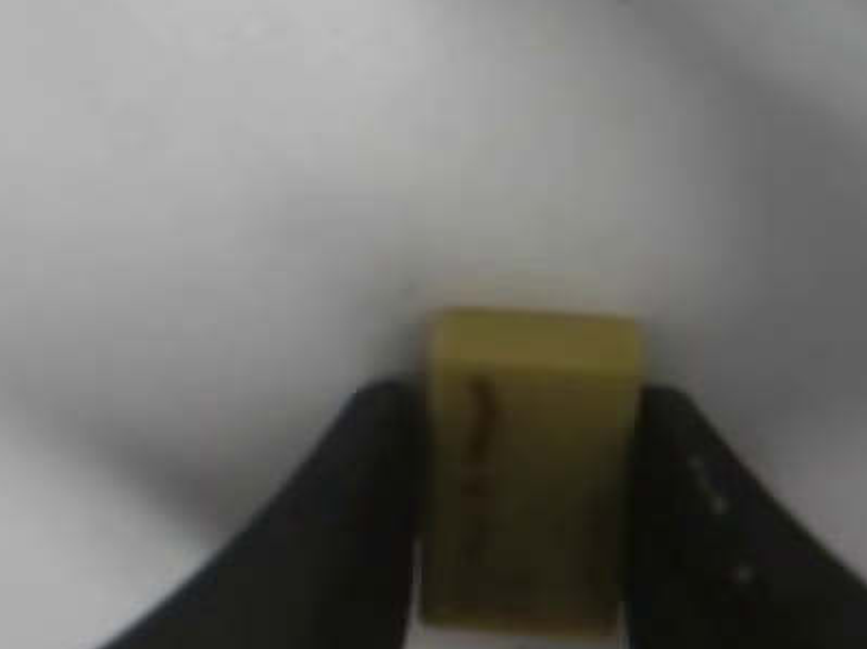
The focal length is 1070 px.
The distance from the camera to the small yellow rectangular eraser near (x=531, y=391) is 11 cm.
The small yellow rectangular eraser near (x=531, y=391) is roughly 2 cm across.
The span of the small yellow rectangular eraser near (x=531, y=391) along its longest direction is 3 cm.
